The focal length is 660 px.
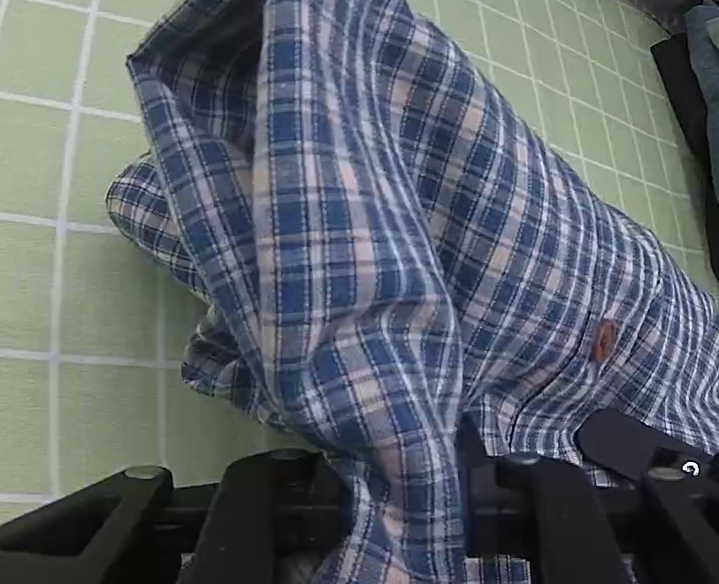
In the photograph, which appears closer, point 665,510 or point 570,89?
point 665,510

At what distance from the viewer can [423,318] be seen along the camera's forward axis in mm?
103

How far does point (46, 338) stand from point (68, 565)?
0.15 metres

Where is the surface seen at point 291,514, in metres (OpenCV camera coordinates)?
(-0.010, 0.032, 0.090)

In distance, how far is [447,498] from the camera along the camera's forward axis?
97 millimetres

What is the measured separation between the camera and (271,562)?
70mm

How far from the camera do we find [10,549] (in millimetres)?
70

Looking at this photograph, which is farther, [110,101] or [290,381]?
[110,101]

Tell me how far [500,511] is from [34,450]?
15.3 centimetres

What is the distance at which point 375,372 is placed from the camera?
9.7 cm

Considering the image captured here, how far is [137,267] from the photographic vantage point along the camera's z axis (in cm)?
22.1

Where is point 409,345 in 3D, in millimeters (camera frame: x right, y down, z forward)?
(8, 8, 101)

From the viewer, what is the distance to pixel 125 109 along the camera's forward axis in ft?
0.76

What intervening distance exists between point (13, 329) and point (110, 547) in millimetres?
145

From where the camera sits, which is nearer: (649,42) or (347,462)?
(347,462)

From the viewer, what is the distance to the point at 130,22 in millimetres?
243

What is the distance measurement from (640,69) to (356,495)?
522 millimetres

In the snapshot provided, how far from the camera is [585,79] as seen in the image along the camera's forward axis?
1.439 ft

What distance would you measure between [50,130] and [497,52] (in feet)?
0.90

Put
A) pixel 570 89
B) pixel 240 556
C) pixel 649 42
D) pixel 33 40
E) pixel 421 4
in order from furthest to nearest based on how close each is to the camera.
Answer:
pixel 649 42, pixel 570 89, pixel 421 4, pixel 33 40, pixel 240 556

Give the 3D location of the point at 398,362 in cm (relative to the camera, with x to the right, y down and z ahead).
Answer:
(0.6, 1.1, 9.9)

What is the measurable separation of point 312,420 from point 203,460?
0.13 meters

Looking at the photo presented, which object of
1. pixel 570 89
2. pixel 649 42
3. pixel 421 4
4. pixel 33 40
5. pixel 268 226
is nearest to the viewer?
pixel 268 226
